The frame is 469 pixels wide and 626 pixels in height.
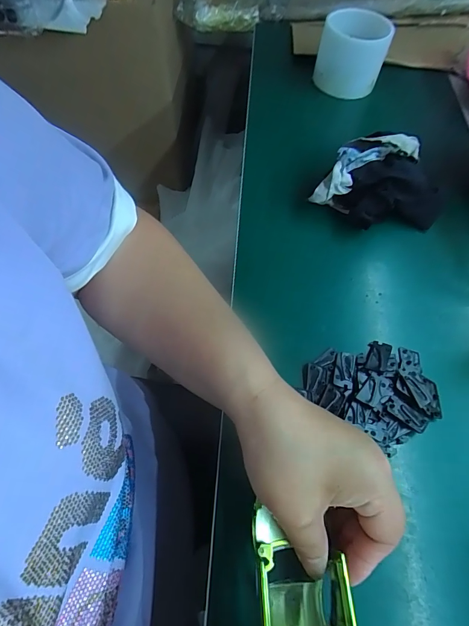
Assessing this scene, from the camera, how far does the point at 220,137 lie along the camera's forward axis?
796 mm

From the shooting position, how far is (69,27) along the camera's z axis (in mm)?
506

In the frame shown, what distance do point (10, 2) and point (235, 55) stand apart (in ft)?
1.801

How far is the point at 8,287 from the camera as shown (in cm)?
15.6

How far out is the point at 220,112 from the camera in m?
1.053

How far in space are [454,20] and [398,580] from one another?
777 millimetres

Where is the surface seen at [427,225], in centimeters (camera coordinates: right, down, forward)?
(20.4, -9.3, 38.2)

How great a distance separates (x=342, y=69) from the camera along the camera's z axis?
47.0 cm

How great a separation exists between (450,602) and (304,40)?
776 millimetres

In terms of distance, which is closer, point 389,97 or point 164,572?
point 164,572

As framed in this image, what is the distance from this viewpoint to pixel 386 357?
314mm

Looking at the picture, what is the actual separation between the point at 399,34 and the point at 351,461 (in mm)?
703

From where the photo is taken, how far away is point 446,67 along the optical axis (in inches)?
20.62

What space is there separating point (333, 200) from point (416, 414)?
0.227 metres

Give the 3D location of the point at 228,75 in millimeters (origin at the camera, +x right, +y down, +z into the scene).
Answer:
(-16, -605, 920)

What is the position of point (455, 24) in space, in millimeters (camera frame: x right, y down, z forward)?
(360, -470, 587)

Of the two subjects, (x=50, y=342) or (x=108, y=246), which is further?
(x=108, y=246)

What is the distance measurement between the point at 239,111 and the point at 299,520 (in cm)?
108.7

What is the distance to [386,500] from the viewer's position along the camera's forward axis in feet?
0.650

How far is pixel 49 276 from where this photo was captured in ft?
0.582

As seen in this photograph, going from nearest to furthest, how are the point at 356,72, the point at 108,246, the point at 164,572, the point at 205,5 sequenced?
the point at 108,246, the point at 164,572, the point at 356,72, the point at 205,5

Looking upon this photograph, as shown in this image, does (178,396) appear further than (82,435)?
Yes

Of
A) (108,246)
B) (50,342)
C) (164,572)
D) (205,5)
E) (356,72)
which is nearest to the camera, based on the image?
(50,342)
